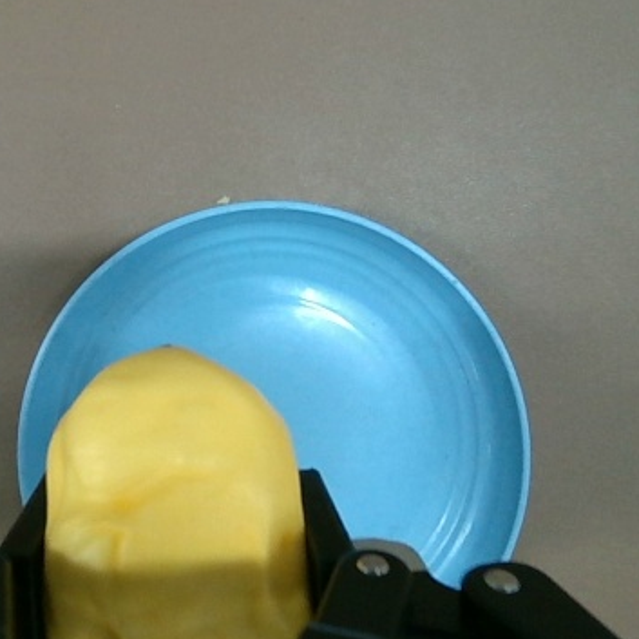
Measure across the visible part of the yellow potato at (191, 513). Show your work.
True size ≈ 4.5 cm
Edges: (47, 513), (301, 513)
Size in the image = 301 - 47 = 254 px
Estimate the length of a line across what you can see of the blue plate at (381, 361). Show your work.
True size ≈ 18.3 cm
Edges: (51, 328), (528, 424)
Size in the image = sqrt((528 - 51)^2 + (424 - 328)^2) = 487 px
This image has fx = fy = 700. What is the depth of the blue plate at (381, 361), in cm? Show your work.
Distance = focal length * true size / size in the image = 700 * 18.3 / 487 = 26.3 cm
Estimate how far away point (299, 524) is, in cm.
12.3
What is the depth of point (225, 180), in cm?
29.1
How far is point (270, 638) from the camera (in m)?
0.112
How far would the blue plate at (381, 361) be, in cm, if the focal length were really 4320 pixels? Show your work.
Distance = focal length * true size / size in the image = 4320 * 18.3 / 487 = 162.3 cm
